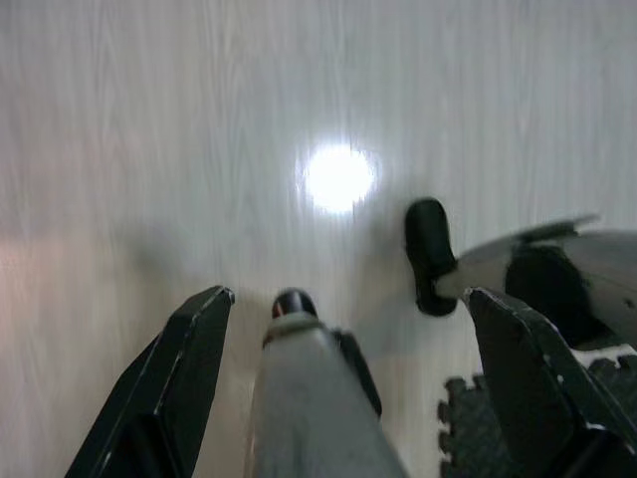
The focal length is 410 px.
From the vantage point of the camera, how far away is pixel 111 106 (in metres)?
0.564

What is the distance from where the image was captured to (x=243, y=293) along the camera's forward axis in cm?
59.8

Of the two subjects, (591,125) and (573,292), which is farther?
(591,125)

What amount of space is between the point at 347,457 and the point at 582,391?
94mm

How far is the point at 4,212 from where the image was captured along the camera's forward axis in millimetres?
548

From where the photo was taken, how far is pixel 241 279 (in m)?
0.597

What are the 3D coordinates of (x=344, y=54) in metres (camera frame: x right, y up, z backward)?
(0.034, 0.275, -0.606)

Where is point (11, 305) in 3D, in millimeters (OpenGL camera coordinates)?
(-427, -92, -554)

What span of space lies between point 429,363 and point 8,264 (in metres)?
0.628

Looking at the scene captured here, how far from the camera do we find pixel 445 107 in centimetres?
63.0

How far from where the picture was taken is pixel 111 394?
0.234 ft

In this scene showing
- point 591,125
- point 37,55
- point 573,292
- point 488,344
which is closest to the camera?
point 488,344

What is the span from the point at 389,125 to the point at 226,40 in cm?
26.9

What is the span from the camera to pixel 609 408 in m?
0.067

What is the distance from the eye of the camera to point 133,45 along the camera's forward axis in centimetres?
56.4

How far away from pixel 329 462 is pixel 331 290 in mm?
479

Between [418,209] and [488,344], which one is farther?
[418,209]

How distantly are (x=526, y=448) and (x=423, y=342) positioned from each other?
0.587 metres

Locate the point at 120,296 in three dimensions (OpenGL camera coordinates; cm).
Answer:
(-28.6, -8.3, -57.4)

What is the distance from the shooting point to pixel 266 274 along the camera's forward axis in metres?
0.602

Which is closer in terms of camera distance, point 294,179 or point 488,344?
point 488,344

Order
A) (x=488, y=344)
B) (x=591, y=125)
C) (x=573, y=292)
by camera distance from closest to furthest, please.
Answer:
1. (x=488, y=344)
2. (x=573, y=292)
3. (x=591, y=125)

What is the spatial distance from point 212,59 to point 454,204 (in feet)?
1.390
